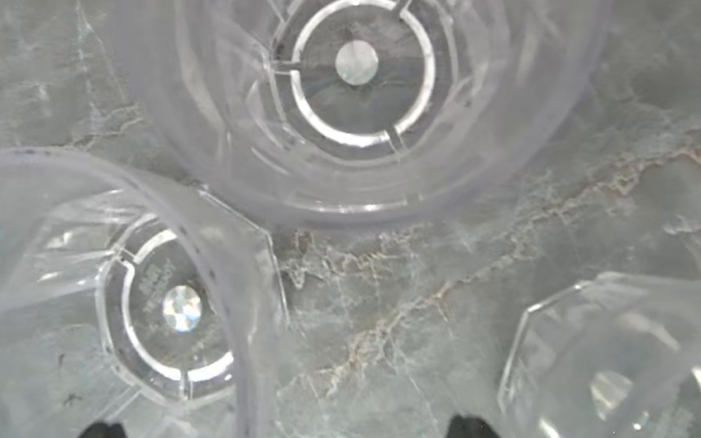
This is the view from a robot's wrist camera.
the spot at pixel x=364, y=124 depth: 18.0 centimetres
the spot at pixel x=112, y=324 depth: 18.7 centimetres
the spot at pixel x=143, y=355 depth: 18.7 centimetres
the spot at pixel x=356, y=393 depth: 18.4 centimetres
